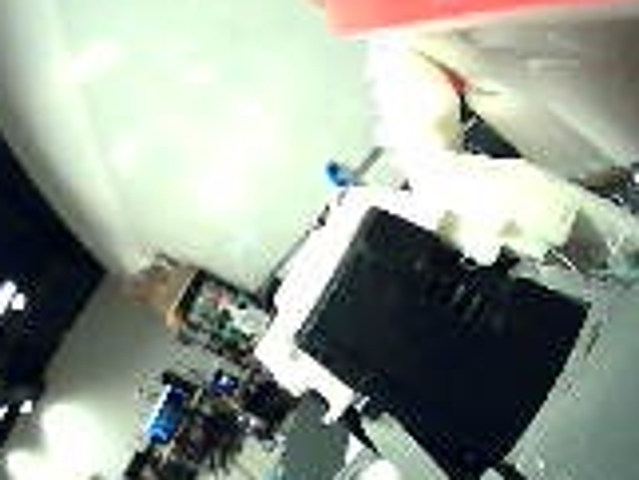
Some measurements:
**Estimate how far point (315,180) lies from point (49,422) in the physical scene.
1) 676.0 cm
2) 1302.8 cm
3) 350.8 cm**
1

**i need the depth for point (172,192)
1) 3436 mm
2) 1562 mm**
2

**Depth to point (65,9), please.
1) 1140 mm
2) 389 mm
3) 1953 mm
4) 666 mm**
4

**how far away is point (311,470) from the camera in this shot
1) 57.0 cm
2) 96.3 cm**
1

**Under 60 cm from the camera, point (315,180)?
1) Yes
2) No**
2

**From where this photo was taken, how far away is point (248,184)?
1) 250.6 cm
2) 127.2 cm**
2

